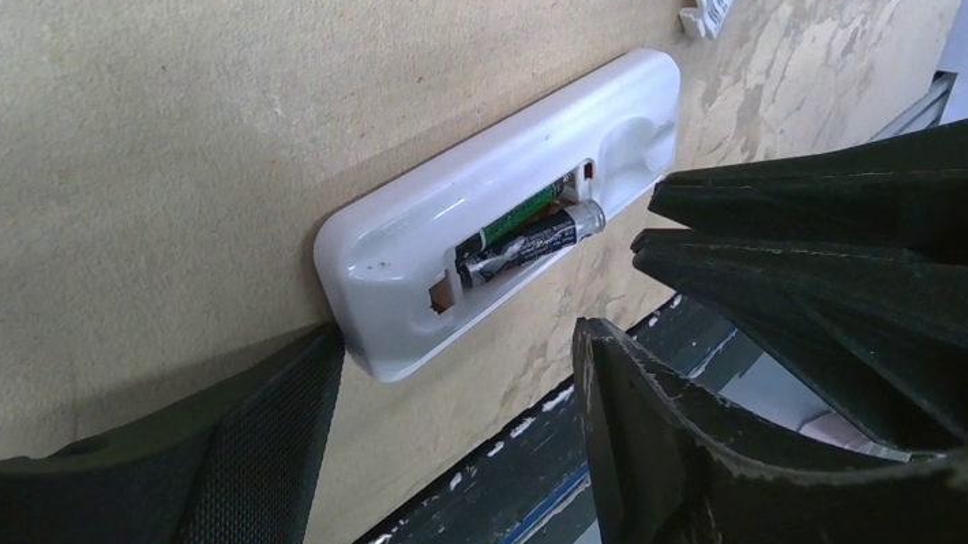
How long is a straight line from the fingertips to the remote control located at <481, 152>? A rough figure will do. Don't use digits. Four centimetres
